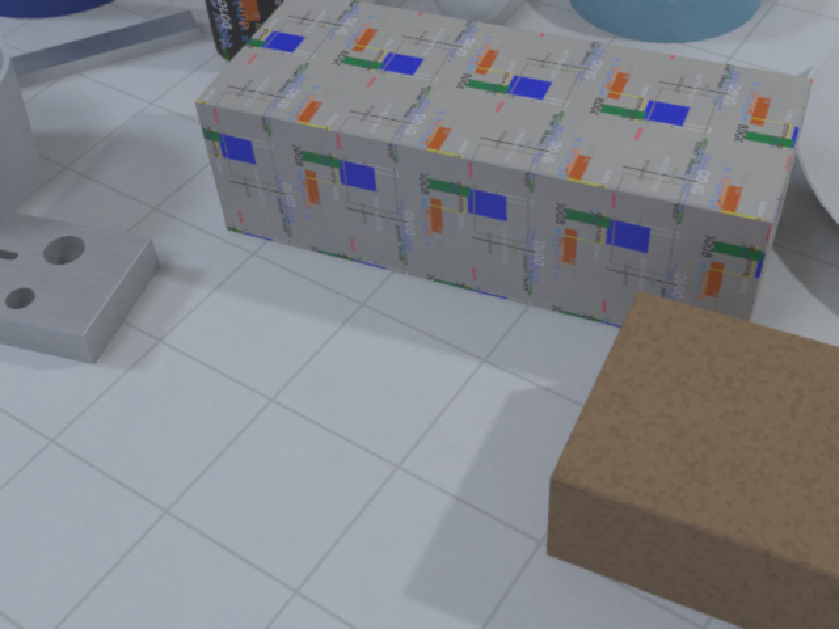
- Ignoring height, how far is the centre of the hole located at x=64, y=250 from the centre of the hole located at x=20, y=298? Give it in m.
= 0.029
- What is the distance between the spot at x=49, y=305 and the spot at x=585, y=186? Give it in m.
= 0.207
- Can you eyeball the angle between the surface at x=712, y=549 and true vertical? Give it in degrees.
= 0
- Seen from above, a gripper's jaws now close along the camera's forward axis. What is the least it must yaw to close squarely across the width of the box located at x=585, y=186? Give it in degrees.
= 22
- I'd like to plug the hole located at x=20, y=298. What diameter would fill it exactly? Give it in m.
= 0.012
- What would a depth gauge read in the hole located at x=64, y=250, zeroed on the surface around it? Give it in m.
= 0.013
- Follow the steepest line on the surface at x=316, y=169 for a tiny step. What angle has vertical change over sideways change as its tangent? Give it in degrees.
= 90
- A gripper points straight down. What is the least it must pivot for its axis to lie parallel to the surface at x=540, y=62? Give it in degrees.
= 90
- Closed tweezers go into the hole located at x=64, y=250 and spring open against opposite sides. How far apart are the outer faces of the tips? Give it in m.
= 0.017
